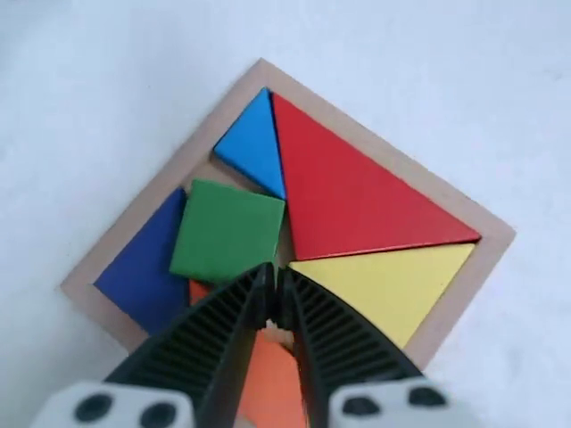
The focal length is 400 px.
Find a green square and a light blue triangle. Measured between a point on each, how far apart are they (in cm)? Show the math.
Green square: pixel (228, 229), depth ≈ 14.8 cm
Light blue triangle: pixel (253, 148), depth ≈ 16.0 cm
Difference across the image ≈ 3.3 cm
Depth difference = 16.0 - 14.8 = 1.2 cm
Distance = √(difference across the image² + depth difference²) = √(3.3² + 1.2²) = 3.5 cm
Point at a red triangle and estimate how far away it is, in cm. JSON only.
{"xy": [357, 192], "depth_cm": 15.6}
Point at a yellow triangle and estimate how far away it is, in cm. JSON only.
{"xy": [384, 281], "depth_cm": 14.8}
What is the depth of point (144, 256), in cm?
15.3
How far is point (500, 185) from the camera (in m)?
0.163
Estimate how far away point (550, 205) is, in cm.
16.1
